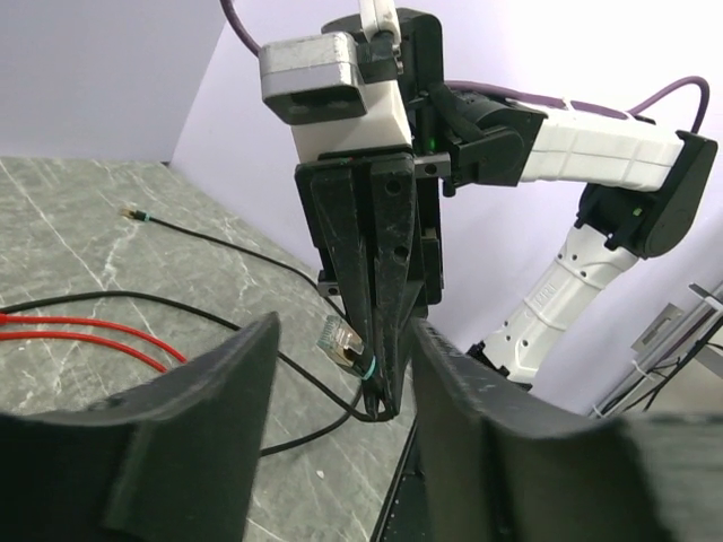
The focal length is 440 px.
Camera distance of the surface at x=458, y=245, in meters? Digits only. 0.826
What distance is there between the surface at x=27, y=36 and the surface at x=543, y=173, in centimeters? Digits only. 67.4
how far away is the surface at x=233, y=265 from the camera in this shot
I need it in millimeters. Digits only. 723
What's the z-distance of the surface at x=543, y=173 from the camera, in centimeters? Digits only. 35.3
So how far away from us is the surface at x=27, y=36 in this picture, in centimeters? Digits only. 58.2
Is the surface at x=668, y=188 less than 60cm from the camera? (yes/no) Yes.
